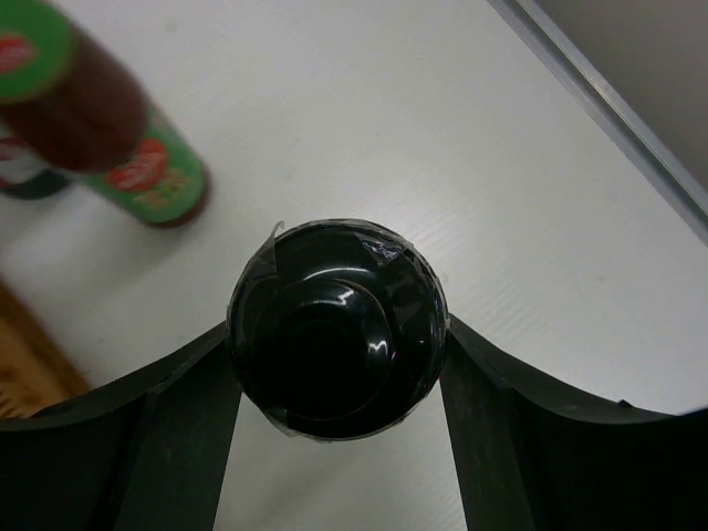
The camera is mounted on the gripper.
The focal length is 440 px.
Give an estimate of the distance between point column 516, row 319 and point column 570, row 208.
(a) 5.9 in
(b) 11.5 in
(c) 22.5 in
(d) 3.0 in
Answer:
(d) 3.0 in
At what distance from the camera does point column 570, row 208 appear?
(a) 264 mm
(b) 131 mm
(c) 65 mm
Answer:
(a) 264 mm
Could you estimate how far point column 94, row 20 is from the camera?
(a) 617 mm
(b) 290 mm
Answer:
(b) 290 mm
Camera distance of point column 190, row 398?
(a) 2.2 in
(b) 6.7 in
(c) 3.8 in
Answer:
(c) 3.8 in
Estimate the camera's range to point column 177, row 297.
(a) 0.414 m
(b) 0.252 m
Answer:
(b) 0.252 m
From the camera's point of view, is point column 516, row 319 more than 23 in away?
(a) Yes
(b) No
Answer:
(b) No
